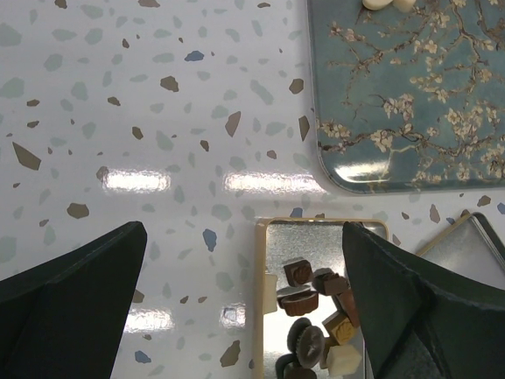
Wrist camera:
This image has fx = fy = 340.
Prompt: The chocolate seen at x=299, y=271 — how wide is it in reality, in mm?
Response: Approx. 26 millimetres.

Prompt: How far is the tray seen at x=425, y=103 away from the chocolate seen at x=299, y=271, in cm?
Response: Approx. 23.2 centimetres.

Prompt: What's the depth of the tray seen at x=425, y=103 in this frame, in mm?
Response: Approx. 378 millimetres.

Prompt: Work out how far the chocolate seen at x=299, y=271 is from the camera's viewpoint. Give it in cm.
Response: Approx. 31.9 centimetres.

